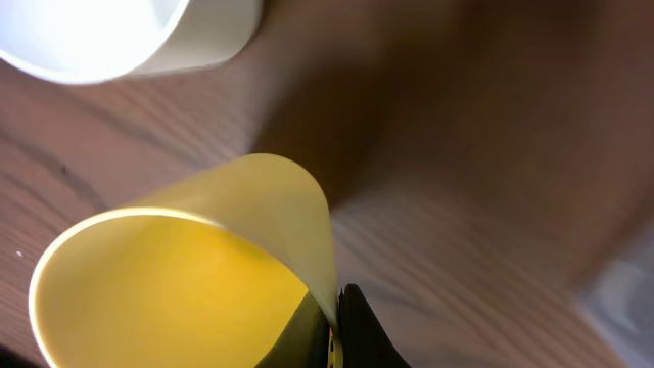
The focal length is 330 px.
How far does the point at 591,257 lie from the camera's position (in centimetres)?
17.7

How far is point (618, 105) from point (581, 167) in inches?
1.25

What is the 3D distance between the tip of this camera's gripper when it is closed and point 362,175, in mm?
92

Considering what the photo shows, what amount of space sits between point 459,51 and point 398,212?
0.085m

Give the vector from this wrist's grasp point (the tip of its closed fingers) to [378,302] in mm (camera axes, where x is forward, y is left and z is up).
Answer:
(100, -30, -35)

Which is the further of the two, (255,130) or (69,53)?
(255,130)

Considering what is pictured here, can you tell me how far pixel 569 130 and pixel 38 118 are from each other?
28.1cm

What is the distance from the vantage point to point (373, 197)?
179 mm

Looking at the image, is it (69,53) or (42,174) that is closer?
(69,53)

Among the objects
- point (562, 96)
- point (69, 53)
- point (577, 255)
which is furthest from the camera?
point (577, 255)

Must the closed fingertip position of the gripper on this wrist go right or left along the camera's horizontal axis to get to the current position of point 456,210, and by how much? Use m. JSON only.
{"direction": "right", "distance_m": 0.069}

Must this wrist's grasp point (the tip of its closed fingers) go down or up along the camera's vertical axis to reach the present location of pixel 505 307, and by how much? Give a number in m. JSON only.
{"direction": "down", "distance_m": 0.037}

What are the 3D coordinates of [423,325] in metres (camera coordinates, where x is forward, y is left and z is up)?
(0.197, -0.056, -0.084)

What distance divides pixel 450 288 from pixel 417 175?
2.77 inches

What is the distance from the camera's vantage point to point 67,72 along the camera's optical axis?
0.303ft

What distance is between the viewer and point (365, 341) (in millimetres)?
62

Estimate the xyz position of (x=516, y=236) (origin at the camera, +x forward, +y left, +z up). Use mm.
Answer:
(178, -101, -28)

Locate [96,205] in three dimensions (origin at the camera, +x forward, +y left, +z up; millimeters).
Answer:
(195, 138, -12)

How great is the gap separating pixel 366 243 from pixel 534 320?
0.355ft

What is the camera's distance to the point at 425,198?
0.176 m

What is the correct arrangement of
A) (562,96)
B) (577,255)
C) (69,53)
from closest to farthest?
(69,53), (562,96), (577,255)

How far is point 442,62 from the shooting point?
0.518 ft

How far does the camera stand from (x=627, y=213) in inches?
6.65

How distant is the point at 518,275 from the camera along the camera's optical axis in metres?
0.183

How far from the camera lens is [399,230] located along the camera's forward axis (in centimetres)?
18.3

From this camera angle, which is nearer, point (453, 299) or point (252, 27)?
point (252, 27)
